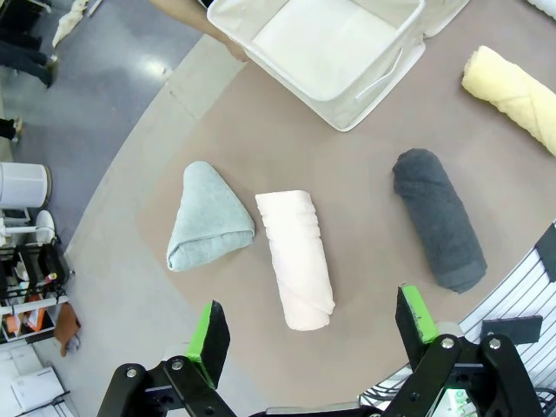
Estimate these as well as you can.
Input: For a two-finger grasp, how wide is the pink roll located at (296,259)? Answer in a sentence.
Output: The width of the pink roll located at (296,259) is 0.081 metres.
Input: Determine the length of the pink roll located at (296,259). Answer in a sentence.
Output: The longest measurement of the pink roll located at (296,259) is around 0.215 metres.
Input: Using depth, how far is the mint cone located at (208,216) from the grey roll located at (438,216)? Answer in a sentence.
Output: The real-world distance between the mint cone and the grey roll located at (438,216) is approximately 0.328 metres.
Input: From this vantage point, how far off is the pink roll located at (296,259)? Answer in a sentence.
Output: By my estimate, the pink roll located at (296,259) is 0.459 metres from the camera.
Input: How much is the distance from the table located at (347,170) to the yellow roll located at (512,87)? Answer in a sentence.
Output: distance from the table to the yellow roll located at (512,87) is roughly 0.296 metres
